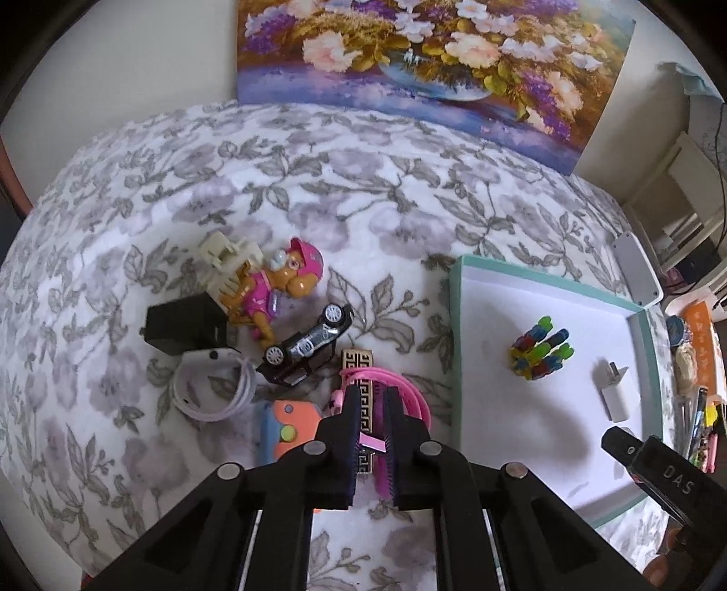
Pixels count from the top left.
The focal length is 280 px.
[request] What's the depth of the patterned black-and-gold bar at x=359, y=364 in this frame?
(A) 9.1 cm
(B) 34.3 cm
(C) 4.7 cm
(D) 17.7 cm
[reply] (D) 17.7 cm
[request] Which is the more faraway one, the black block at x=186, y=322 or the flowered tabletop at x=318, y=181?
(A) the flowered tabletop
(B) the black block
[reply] (A) the flowered tabletop
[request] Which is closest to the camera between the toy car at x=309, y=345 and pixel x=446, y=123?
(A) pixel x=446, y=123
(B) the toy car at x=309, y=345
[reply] (B) the toy car at x=309, y=345
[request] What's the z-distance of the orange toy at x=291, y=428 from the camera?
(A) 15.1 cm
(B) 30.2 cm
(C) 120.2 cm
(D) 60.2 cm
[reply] (A) 15.1 cm
